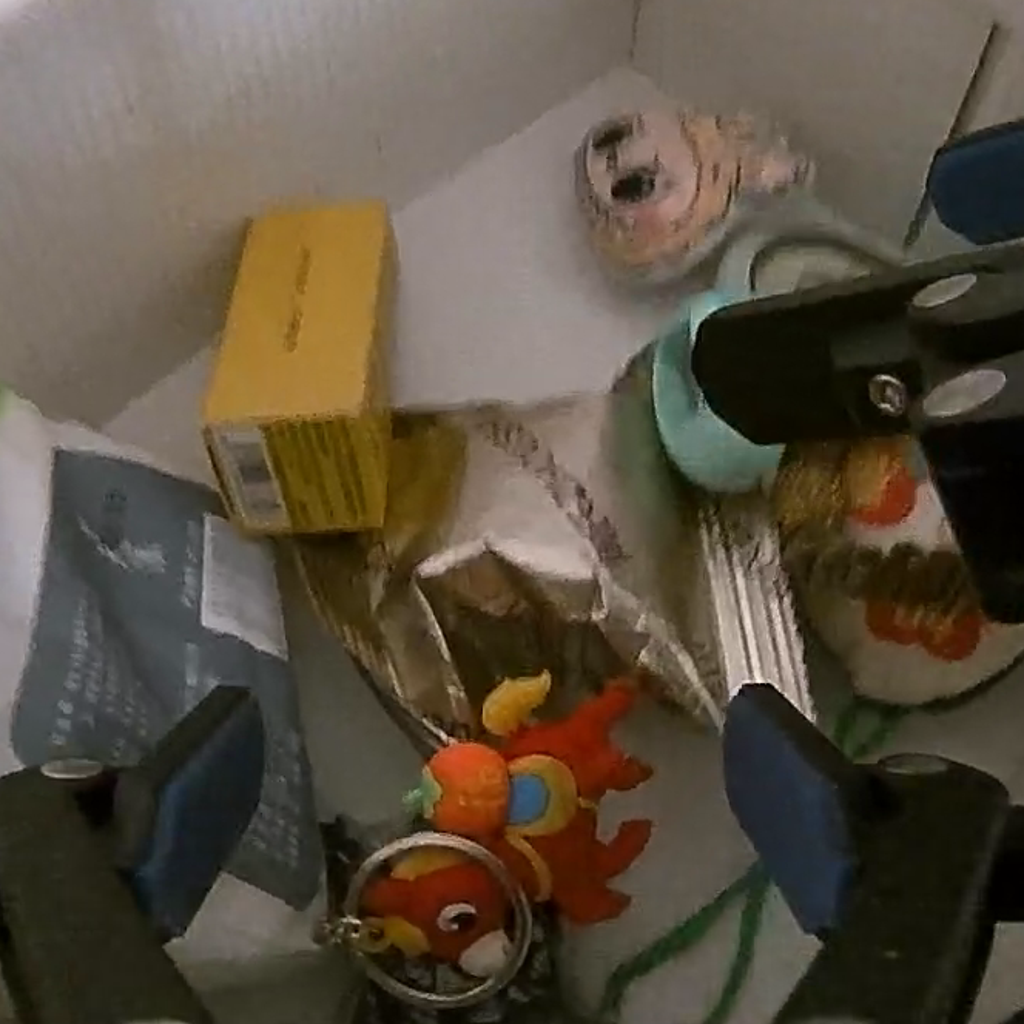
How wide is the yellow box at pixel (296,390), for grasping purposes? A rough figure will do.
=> 3 cm
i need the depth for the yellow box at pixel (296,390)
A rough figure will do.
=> 21 cm
